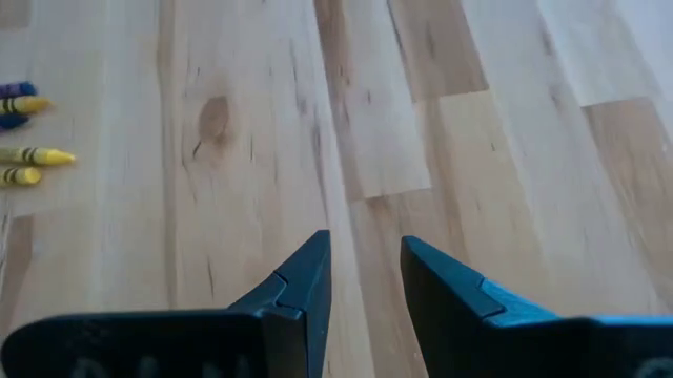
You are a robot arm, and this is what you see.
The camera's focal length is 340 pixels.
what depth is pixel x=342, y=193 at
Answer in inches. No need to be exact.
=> The depth is 7 inches.
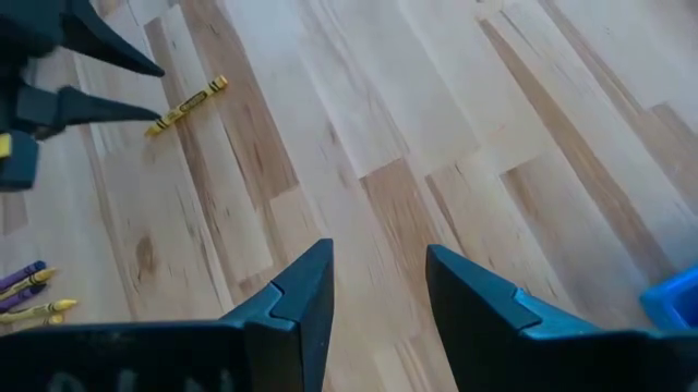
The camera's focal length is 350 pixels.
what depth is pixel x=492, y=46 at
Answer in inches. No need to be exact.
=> The depth is 10 inches.
